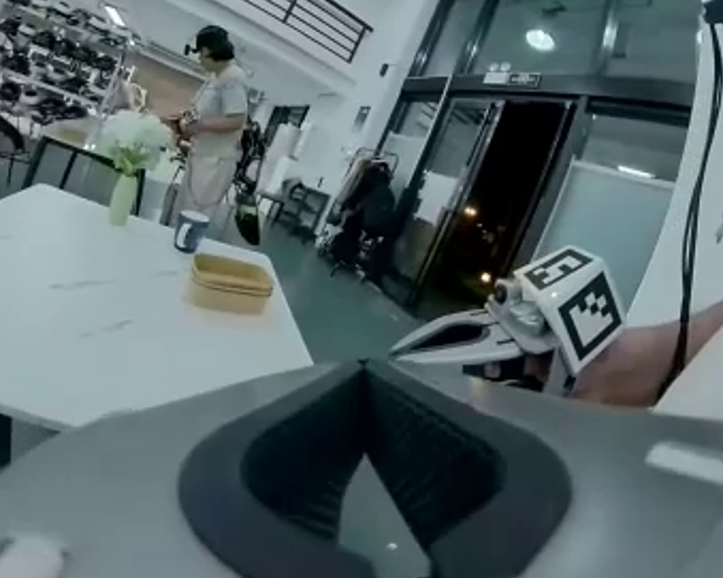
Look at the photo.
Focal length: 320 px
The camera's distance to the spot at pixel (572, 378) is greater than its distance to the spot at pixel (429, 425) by 0.16 metres.
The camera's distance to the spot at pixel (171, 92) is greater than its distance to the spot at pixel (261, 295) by 3.01 metres.
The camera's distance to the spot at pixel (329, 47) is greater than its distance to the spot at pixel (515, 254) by 1.19 metres.
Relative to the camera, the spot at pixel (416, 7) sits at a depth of 3.40 metres.
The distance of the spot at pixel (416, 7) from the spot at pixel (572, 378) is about 5.15 metres.
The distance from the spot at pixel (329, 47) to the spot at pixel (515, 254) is 3.94 metres.
